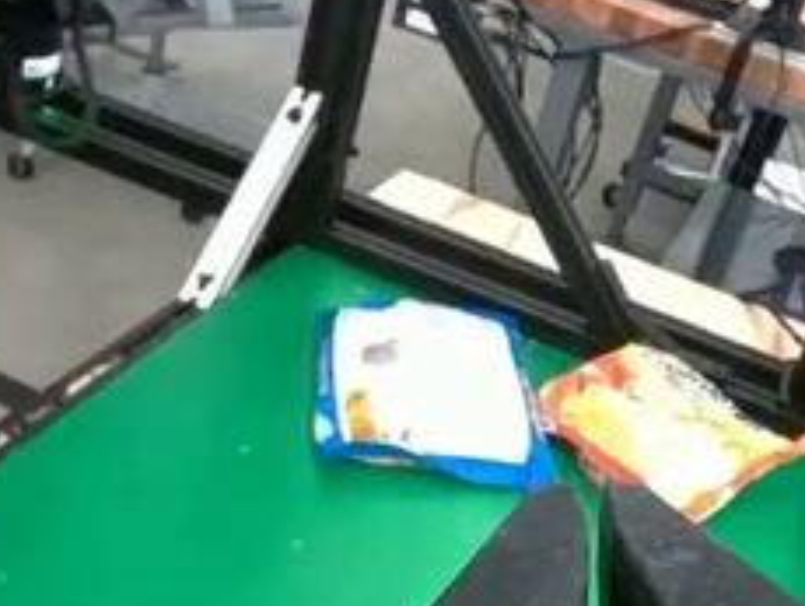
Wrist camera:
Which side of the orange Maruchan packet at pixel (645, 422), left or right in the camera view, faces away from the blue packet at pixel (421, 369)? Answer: right
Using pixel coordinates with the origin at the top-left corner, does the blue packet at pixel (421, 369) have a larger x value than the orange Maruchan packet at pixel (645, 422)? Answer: no
